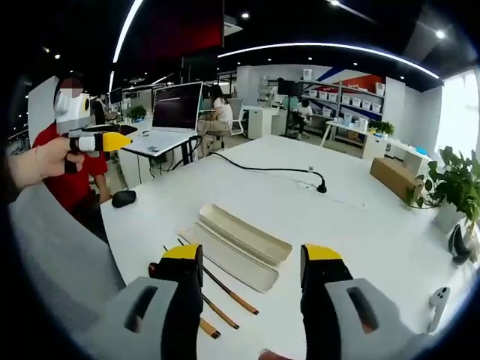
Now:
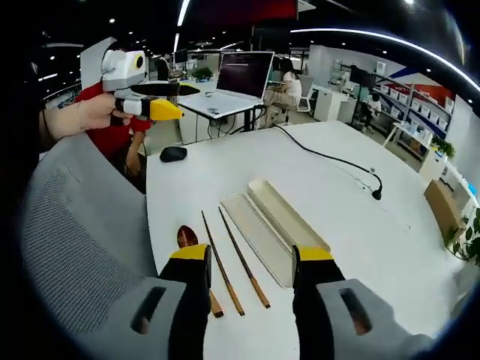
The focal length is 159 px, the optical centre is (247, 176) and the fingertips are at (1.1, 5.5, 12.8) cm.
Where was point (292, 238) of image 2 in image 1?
[256, 249]
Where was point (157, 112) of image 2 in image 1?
[109, 144]
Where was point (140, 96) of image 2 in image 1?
[92, 132]
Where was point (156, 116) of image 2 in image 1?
[109, 148]
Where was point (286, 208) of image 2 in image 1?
[240, 224]
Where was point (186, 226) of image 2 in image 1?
[154, 263]
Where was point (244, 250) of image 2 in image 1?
[212, 269]
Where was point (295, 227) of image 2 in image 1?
[253, 238]
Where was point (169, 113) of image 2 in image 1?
[121, 143]
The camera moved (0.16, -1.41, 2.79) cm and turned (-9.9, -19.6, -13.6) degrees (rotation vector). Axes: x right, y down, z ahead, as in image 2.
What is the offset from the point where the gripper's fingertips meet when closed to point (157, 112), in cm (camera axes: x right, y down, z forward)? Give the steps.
Match in image 1: (109, 144)
Lens distortion: too large to triangulate
Estimated depth ≈ 17.6 cm
Right of the camera ≈ -12.2 cm
Down from the camera ≈ -8.6 cm
From the fingertips = (right, down, depth) − fingertips = (-12.2, -8.6, 17.6) − (1.1, 5.5, 12.8) = (-13.3, -14.1, 4.8) cm
Between the fingers? no
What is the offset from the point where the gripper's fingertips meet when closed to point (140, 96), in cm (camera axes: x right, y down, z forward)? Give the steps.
Match in image 1: (92, 132)
Lens distortion: too large to triangulate
Estimated depth ≈ 17.1 cm
Right of the camera ≈ -15.6 cm
Down from the camera ≈ -11.6 cm
From the fingertips = (right, down, depth) − fingertips = (-15.6, -11.6, 17.1) − (1.1, 5.5, 12.8) = (-16.7, -17.1, 4.3) cm
Between the fingers? no
